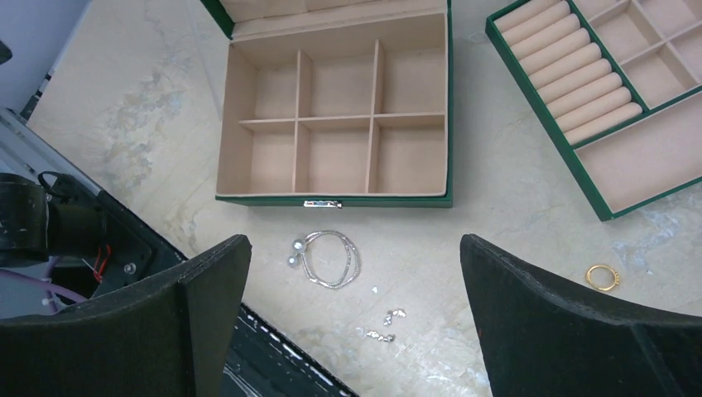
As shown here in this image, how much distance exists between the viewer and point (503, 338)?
4.17 inches

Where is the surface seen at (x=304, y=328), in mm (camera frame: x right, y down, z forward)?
(-57, 131, 379)

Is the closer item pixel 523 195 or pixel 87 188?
pixel 523 195

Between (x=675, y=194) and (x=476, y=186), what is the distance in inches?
6.35

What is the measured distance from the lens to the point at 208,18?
463 millimetres

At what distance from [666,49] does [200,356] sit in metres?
0.41

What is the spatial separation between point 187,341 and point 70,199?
502 millimetres

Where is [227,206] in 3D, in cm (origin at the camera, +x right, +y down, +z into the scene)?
(-15.3, 0.2, 42.2)

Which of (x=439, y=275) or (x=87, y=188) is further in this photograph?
(x=87, y=188)

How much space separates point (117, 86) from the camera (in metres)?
0.49

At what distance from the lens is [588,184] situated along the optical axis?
1.000 ft

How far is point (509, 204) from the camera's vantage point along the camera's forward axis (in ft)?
1.10

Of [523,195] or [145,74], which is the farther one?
[145,74]

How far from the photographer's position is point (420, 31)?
0.34m

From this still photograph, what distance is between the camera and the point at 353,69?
15.38 inches

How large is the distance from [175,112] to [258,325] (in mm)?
288

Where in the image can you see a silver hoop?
(355, 263)

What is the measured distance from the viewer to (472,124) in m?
0.35
